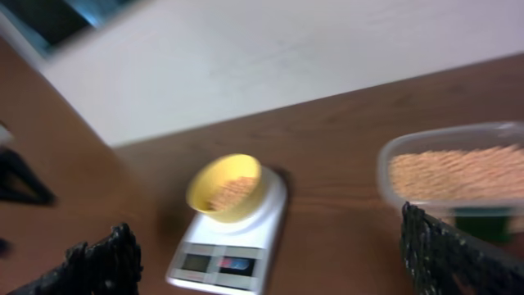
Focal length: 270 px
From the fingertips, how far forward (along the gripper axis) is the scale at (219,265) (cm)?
19.9

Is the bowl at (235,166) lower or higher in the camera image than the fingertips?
higher

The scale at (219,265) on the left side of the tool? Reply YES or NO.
YES

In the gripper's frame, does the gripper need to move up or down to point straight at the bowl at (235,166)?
down

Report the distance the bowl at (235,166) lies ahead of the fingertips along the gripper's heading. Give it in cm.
33.0

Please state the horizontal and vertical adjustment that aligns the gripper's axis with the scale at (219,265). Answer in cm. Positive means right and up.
(-5.9, -23.9)

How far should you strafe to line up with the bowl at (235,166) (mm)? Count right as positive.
-44

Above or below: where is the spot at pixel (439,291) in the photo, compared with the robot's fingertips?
below

